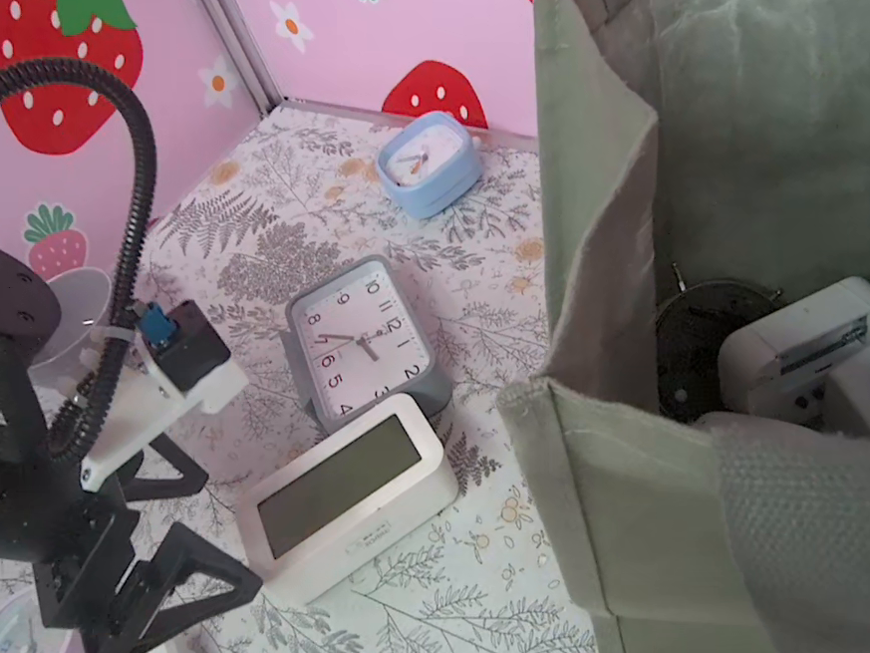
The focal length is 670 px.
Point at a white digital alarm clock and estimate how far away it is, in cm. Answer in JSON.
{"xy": [368, 485], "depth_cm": 43.5}
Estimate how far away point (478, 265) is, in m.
0.597
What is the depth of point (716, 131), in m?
0.380
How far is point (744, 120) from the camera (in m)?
0.370
